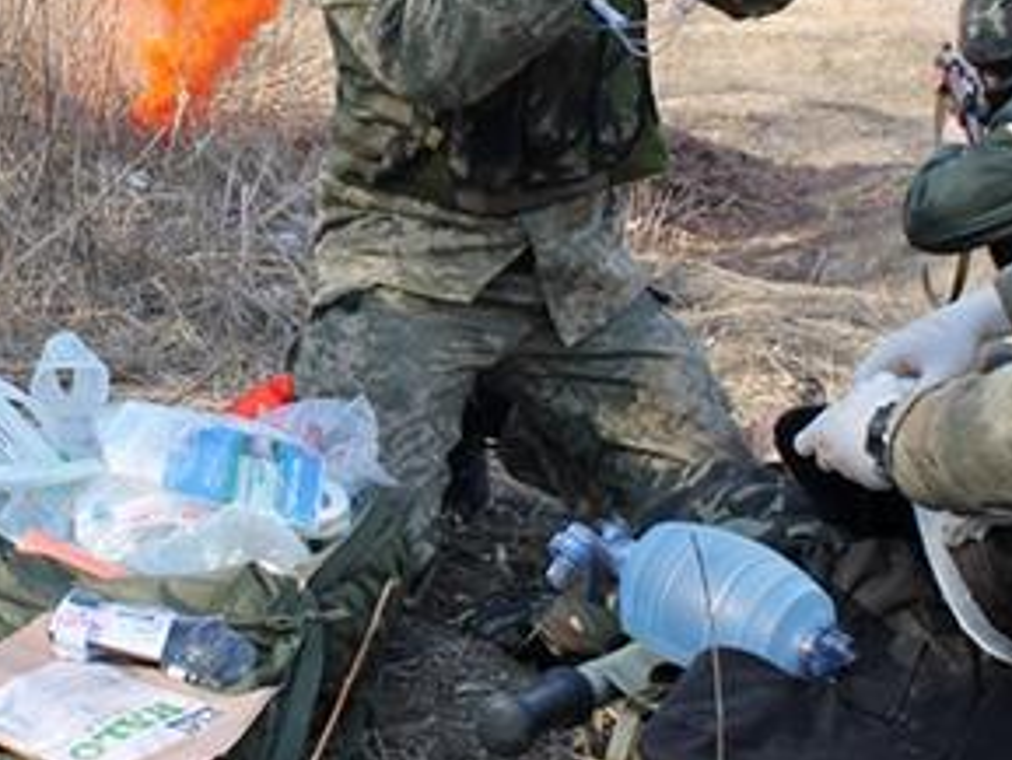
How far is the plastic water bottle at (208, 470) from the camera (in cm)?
299.2
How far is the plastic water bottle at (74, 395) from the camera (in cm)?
316.8
